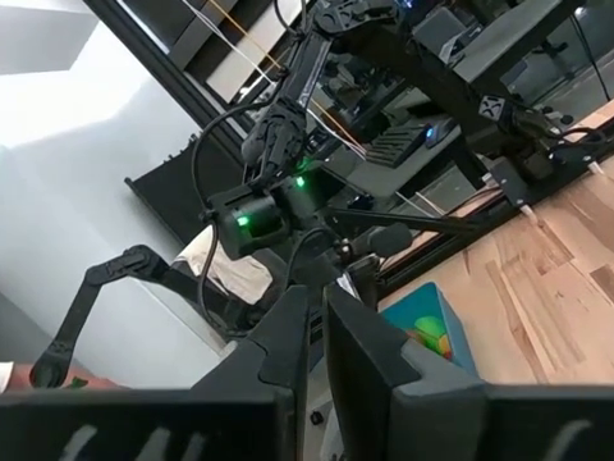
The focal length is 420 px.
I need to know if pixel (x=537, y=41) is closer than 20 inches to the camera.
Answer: Nope
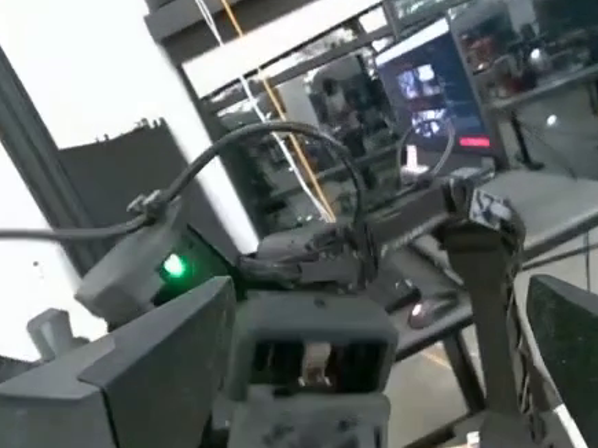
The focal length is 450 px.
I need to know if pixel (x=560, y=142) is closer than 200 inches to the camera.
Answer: Yep
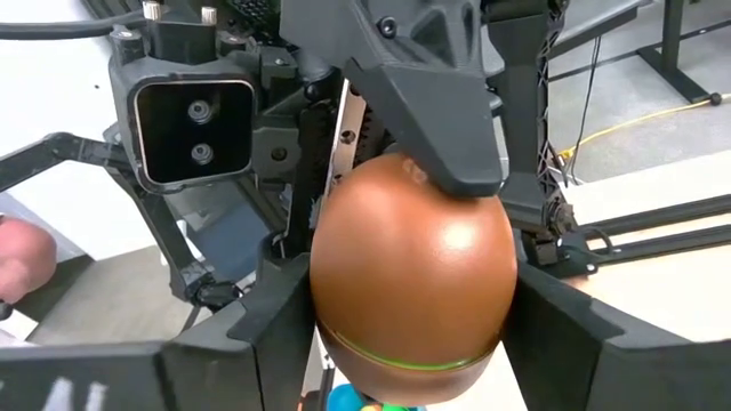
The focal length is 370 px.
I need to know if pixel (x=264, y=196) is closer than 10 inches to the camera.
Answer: Nope
